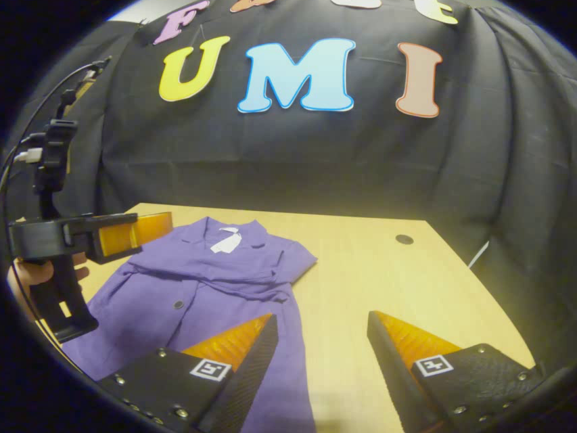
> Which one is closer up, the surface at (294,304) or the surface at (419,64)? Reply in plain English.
The surface at (294,304) sits closer.
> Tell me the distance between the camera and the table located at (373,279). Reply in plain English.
It's about 14.9 inches away.
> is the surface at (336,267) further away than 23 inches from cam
no
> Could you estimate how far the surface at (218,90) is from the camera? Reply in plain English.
Maybe 22.8 inches.
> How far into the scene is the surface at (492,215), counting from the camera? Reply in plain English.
18.7 inches, roughly.
